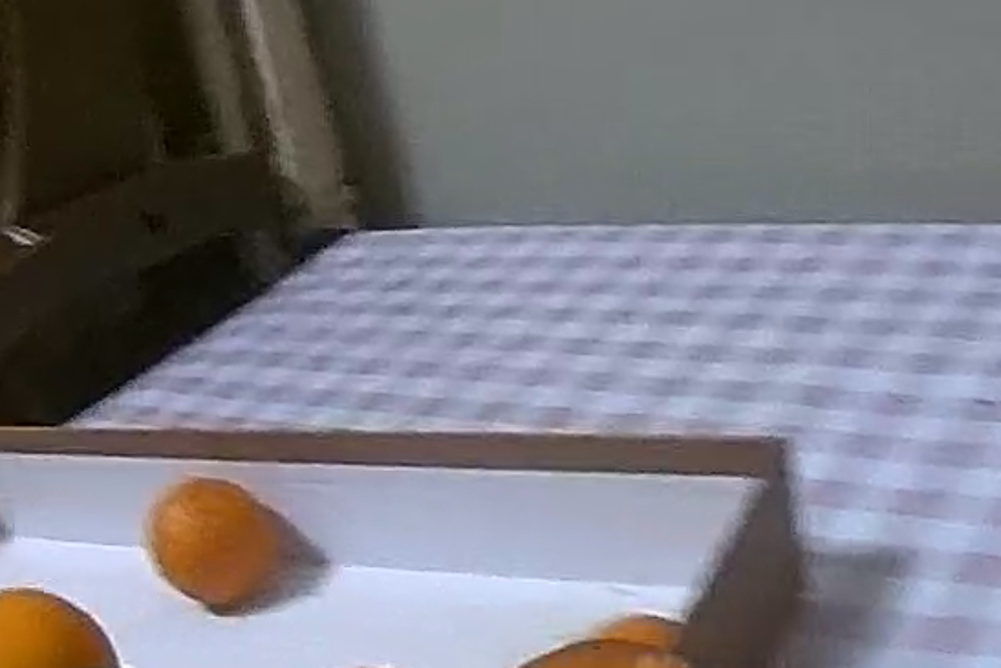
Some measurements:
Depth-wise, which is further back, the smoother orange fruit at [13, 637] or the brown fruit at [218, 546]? The brown fruit.
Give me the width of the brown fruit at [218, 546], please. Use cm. 4.2 centimetres.
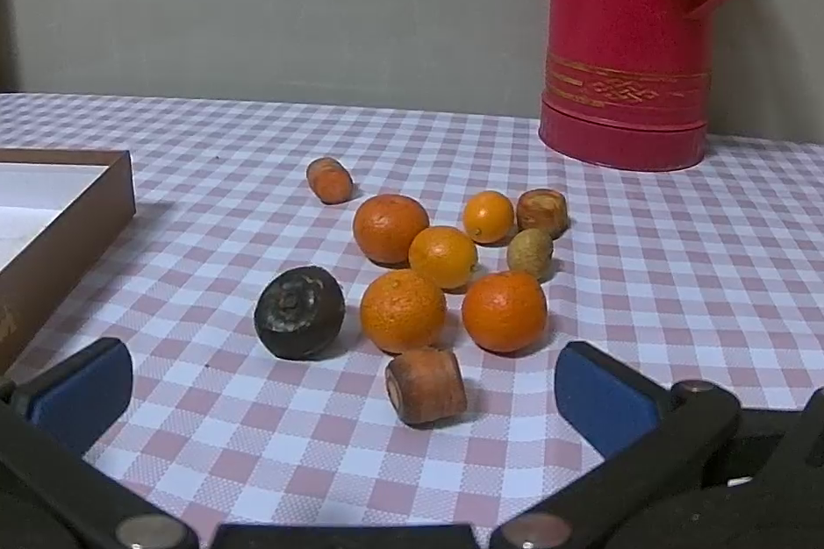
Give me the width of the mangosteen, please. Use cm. 4.3 centimetres.
